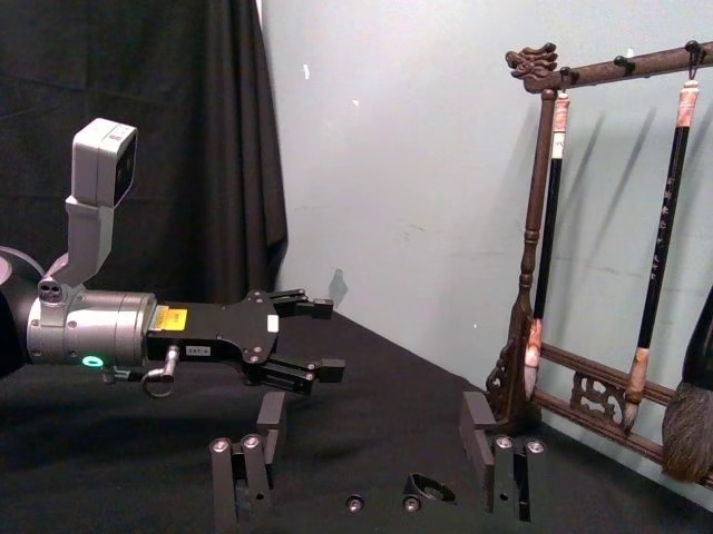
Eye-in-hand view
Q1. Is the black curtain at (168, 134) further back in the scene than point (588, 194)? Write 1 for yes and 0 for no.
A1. 1

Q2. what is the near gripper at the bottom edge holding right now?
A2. nothing, it's empty

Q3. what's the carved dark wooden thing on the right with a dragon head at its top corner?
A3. a calligraphy brush rack

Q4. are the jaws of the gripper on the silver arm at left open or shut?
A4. open

